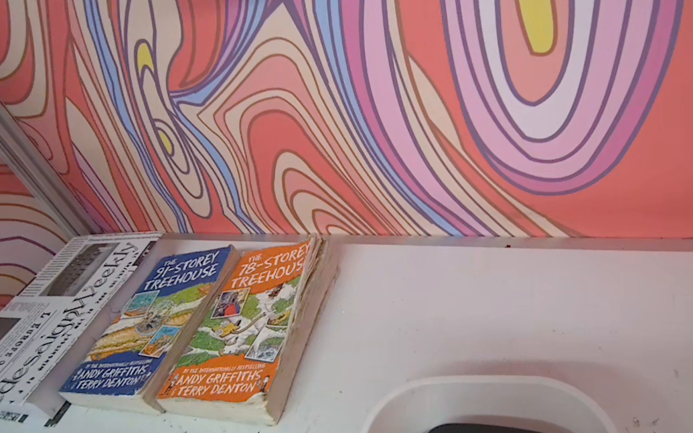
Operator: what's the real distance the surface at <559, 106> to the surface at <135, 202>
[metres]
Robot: 0.64 m.
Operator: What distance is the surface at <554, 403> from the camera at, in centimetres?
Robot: 28 cm.
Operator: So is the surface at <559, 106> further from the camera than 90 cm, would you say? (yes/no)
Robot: No.
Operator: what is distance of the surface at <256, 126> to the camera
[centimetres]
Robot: 58 cm.
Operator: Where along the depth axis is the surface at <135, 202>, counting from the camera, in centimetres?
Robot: 76 cm.
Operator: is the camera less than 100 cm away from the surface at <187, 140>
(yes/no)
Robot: Yes.
